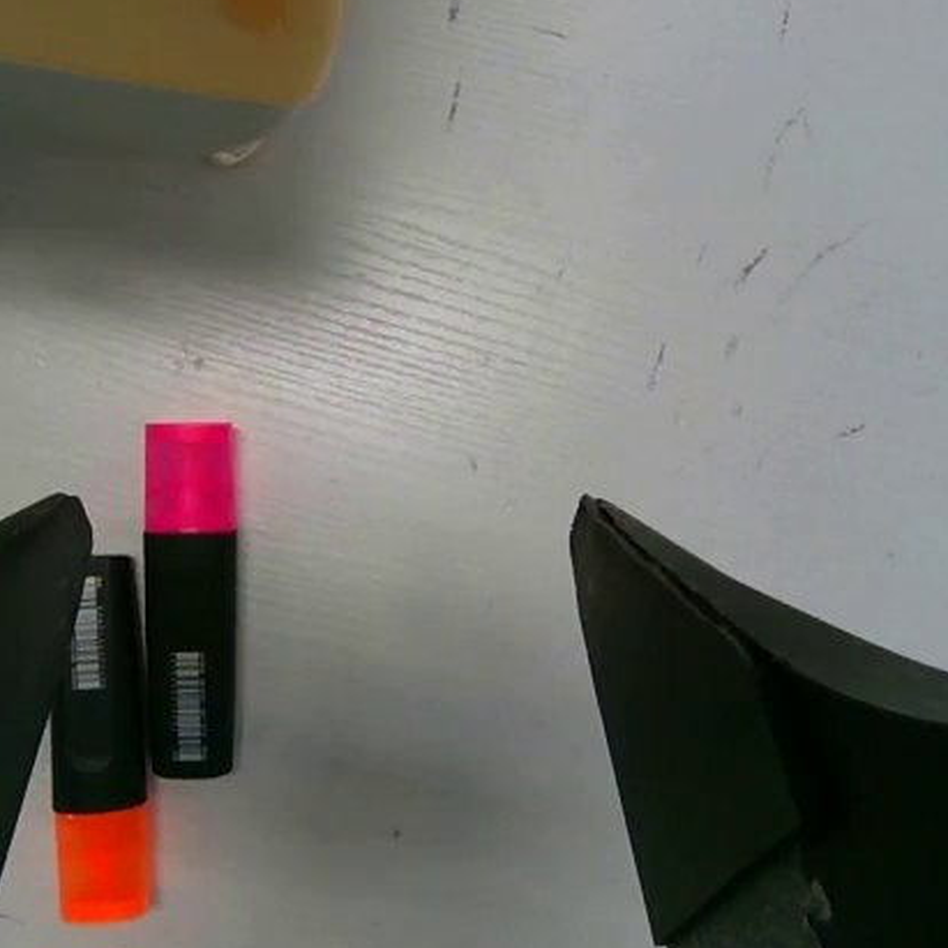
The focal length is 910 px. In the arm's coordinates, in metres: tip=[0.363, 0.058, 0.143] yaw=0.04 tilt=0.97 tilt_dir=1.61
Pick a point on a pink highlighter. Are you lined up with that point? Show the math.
Pink highlighter: pixel (190, 603)
Where the gripper would land if it went straight down: (344, 508)
Offset right in the image ≈ -0.044 m
Offset up in the image ≈ -0.028 m
Image right, in the arm's axes = (cos(yaw), sin(yaw)) = (cos(0.04), sin(0.04)) = (0.999, 0.040)
Image up, in the arm's axes = (-sin(yaw), cos(yaw)) = (-0.040, 0.999)
Move = offset right × image right + offset up × image up = -0.044 × (0.999, 0.040) + (-0.028) × (-0.040, 0.999) = (-0.043, -0.030) m
New position = tip + move = (0.363, 0.058) + (-0.043, -0.030) = (0.320, 0.028) m
Length of the move = √((-0.043)² + (-0.030)²) = 0.052 m
Lined up (within 0.02 m)? 0.052 ≥ 0.02, so no
